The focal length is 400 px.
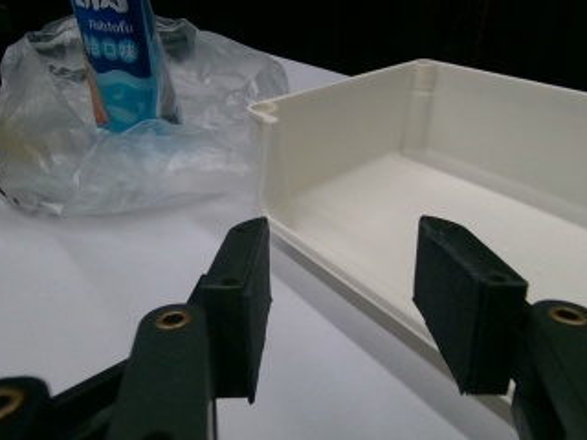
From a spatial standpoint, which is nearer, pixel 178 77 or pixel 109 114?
pixel 109 114

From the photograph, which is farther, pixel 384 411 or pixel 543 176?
pixel 543 176

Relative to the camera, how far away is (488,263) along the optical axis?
0.077 m

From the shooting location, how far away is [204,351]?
62 mm

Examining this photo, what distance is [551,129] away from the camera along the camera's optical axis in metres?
0.278

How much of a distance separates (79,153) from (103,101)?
3.53 inches

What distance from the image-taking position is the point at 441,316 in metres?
0.089

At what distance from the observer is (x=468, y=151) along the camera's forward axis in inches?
12.88

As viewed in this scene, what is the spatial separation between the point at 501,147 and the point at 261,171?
19.5 centimetres

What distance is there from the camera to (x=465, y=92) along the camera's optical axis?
0.317 m

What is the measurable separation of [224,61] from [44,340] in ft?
0.945

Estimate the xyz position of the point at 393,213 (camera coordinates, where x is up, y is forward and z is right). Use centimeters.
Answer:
(0.5, 29.0, 7.4)

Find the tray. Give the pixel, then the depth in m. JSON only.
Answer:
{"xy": [490, 165], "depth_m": 0.317}

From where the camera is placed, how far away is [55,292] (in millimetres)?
239

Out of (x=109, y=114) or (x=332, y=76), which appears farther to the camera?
(x=332, y=76)

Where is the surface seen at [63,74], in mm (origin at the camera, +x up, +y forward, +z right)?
(149, 414, -235)

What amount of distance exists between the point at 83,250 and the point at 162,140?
0.295 ft

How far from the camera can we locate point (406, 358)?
0.177 m
